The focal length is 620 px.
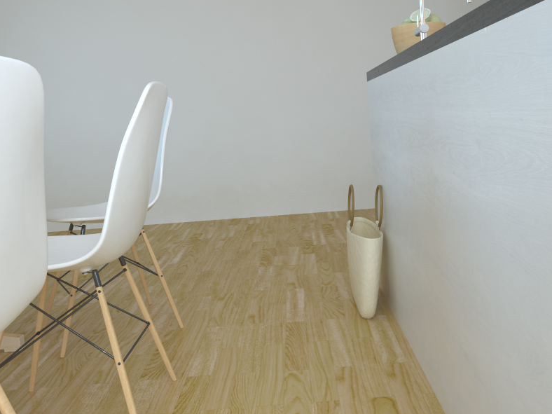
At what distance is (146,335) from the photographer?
94.8 inches

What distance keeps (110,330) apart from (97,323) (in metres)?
1.08

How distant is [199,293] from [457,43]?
2.00m

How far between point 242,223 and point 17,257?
12.3 feet

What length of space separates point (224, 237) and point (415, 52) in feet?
9.18

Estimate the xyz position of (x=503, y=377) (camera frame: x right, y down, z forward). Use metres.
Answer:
(0.40, 0.30, 1.10)

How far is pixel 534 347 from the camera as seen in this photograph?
0.93 meters

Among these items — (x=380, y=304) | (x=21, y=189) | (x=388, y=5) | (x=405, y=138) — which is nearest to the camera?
(x=21, y=189)

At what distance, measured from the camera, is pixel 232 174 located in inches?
195

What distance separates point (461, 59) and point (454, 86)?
0.27 feet

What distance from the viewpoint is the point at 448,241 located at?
1.41 m

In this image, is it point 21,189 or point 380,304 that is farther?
point 380,304

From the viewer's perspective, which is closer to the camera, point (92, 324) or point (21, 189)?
point (21, 189)

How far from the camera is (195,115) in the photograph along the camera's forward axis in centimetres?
490

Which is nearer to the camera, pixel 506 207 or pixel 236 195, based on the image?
pixel 506 207

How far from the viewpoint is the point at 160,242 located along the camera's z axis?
4.24 meters

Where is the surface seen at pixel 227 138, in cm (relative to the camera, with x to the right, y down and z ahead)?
(-39, -55, 492)

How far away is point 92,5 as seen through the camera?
479cm

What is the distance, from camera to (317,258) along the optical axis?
3409 millimetres

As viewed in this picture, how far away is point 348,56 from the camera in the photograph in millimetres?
4800

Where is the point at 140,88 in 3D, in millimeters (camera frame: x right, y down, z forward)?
(-1070, -935, 4879)

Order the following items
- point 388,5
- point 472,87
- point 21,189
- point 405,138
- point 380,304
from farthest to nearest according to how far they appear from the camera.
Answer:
point 388,5, point 380,304, point 405,138, point 472,87, point 21,189

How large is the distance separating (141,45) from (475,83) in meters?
4.13
